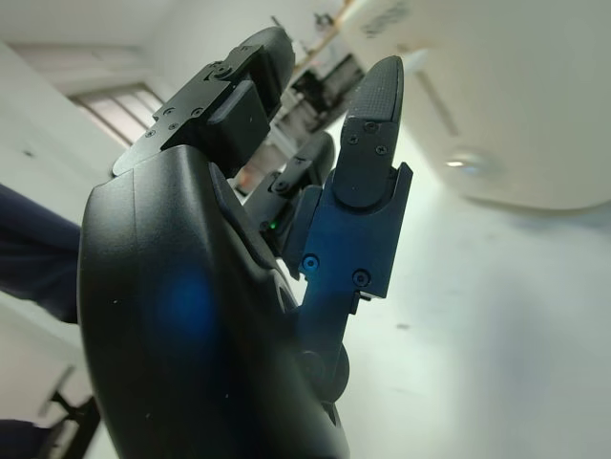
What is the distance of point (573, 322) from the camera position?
12.3cm

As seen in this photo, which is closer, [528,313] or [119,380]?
[119,380]

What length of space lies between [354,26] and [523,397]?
0.646 feet

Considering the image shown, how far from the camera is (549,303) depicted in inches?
5.30

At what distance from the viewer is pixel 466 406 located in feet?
0.429

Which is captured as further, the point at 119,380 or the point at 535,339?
the point at 535,339

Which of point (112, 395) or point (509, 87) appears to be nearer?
point (112, 395)

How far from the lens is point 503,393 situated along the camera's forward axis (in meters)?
0.124

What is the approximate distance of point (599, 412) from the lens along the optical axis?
0.325 ft

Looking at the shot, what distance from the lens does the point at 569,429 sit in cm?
10.2

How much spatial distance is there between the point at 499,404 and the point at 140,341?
6.00 inches

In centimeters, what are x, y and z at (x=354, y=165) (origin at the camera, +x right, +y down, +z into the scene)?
(1.2, -1.2, 6.1)

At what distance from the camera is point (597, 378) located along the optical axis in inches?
4.18

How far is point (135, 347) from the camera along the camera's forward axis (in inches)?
1.55

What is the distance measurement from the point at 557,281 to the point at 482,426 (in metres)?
0.078

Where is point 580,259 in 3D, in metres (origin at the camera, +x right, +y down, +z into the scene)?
(0.140, 0.019, 0.138)

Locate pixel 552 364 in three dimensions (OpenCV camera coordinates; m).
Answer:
(0.109, 0.062, 0.119)

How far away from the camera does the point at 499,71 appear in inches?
4.82

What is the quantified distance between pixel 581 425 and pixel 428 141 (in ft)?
0.506
